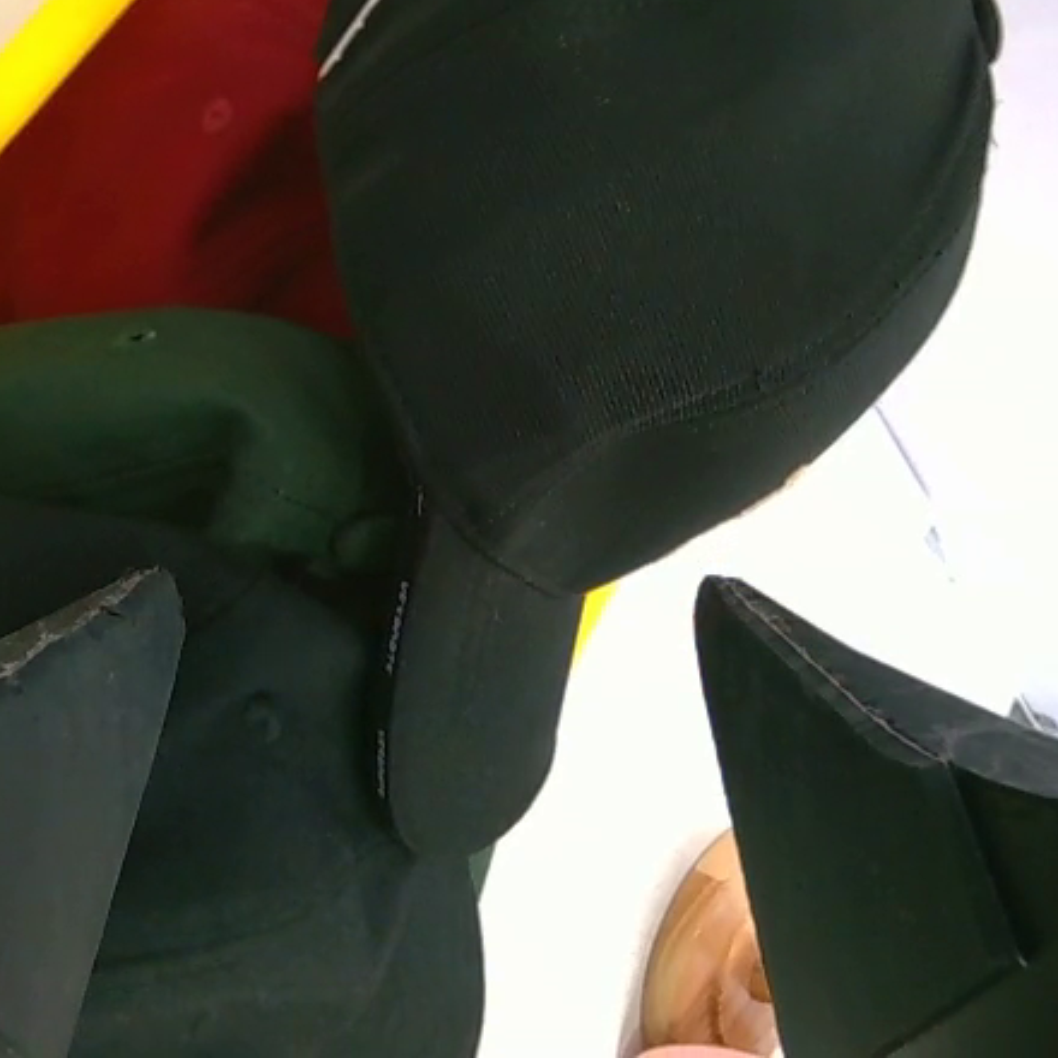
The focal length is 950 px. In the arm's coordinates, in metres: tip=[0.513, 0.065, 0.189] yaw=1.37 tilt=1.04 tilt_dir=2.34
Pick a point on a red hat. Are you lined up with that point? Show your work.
Red hat: pixel (162, 181)
Where the gripper would land if lowered vertically: (320, 569)
Gap right in the picture: about -0.002 m
Gap up in the picture: about 0.078 m
Picture right, in the arm's axes = (cos(yaw), sin(yaw)) = (cos(1.37), sin(1.37)) = (0.199, 0.980)
Picture up, in the arm's axes = (-sin(yaw), cos(yaw)) = (-0.980, 0.199)
Move = gap right * picture right + gap up * picture up = -0.002 * (0.199, 0.980) + 0.078 * (-0.980, 0.199) = (-0.077, 0.014) m
New position = tip + move = (0.513, 0.065) + (-0.077, 0.014) = (0.436, 0.079) m
Length of the move = sqrt((-0.077)^2 + 0.014^2) = 0.078 m
Lined up (within 0.02 m)? 0.078 >= 0.02, so no
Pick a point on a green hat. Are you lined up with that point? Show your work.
Green hat: pixel (232, 426)
Where the gripper would land if lowered vertically: (320, 569)
Gap right in the picture: about -0.013 m
Gap up in the picture: about 0.026 m
Picture right, in the arm's axes = (cos(yaw), sin(yaw)) = (cos(1.37), sin(1.37)) = (0.199, 0.980)
Picture up, in the arm's axes = (-sin(yaw), cos(yaw)) = (-0.980, 0.199)
Move = gap right * picture right + gap up * picture up = -0.013 * (0.199, 0.980) + 0.026 * (-0.980, 0.199) = (-0.028, -0.008) m
New position = tip + move = (0.513, 0.065) + (-0.028, -0.008) = (0.485, 0.057) m
Length of the move = sqrt((-0.028)^2 + (-0.008)^2) = 0.029 m
Lined up (within 0.02 m)? 0.029 >= 0.02, so no
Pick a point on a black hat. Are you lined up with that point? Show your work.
Black hat: pixel (655, 155)
Where the gripper would land if lowered vertically: (320, 569)
Gap right in the picture: about 0.032 m
Gap up in the picture: about 0.070 m
Picture right, in the arm's axes = (cos(yaw), sin(yaw)) = (cos(1.37), sin(1.37)) = (0.199, 0.980)
Picture up, in the arm's axes = (-sin(yaw), cos(yaw)) = (-0.980, 0.199)
Move = gap right * picture right + gap up * picture up = 0.032 * (0.199, 0.980) + 0.070 * (-0.980, 0.199) = (-0.062, 0.045) m
New position = tip + move = (0.513, 0.065) + (-0.062, 0.045) = (0.451, 0.110) m
Length of the move = sqrt((-0.062)^2 + 0.045^2) = 0.077 m
Lined up (within 0.02 m)? 0.077 >= 0.02, so no
